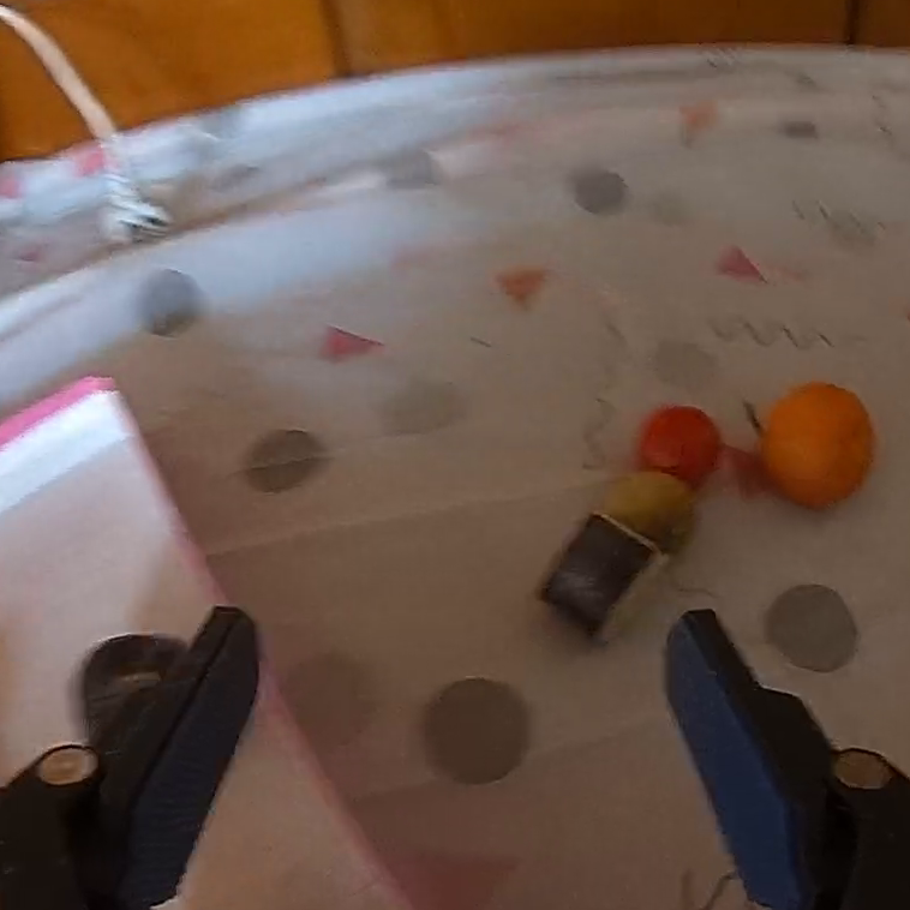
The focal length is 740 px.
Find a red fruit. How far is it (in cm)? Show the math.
Pixel: (677, 439)
Edge pixels: (641, 427), (720, 458)
Size in the image = sqrt((720 - 641)^2 + (458 - 427)^2) = 85 px
Real size ≈ 2.8 cm
Distance = focal length * real size / size in the image = 740 * 2.8 / 85 = 24.4 cm
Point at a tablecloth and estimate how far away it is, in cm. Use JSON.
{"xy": [887, 307], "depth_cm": 29.7}
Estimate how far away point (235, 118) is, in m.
0.43
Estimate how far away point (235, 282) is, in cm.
32.6
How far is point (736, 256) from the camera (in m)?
0.33
